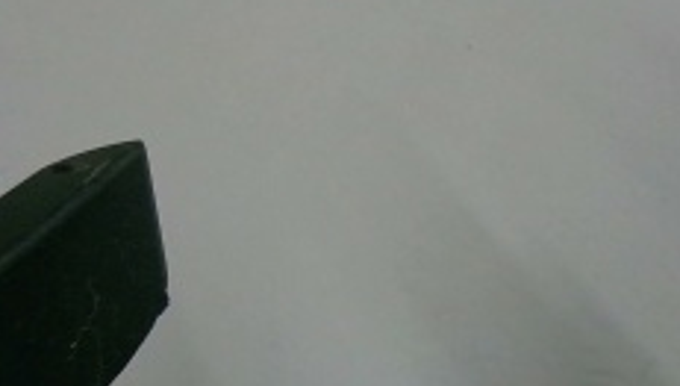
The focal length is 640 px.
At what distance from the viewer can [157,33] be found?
0.720 ft

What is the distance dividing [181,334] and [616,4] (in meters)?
0.153

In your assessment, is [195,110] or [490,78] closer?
[490,78]

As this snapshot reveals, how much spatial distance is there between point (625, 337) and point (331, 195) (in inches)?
3.24

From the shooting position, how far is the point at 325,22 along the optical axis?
0.205 meters

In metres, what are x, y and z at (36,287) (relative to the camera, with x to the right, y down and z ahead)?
(-0.029, 0.009, 0.067)

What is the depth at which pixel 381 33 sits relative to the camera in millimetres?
198

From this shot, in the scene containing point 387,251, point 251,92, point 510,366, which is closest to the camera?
point 510,366

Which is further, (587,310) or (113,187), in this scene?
(587,310)

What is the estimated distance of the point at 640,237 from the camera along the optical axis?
0.148 m

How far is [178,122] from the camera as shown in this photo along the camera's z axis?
0.654 feet

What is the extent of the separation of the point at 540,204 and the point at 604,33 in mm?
60

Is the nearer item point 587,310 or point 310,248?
point 587,310

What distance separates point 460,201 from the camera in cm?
16.5

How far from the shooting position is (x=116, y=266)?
8.0cm

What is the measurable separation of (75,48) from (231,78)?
0.195ft

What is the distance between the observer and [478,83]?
180 millimetres

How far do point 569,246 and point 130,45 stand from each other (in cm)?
15.4

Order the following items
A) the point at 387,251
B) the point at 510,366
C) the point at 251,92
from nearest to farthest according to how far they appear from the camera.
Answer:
1. the point at 510,366
2. the point at 387,251
3. the point at 251,92

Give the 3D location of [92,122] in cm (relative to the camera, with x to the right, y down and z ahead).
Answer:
(-7.4, -2.2, 20.7)

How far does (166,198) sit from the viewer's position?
0.615 ft

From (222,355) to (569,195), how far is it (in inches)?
3.73

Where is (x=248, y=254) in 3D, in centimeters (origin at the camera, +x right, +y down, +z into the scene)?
(-2.3, 1.6, 17.3)
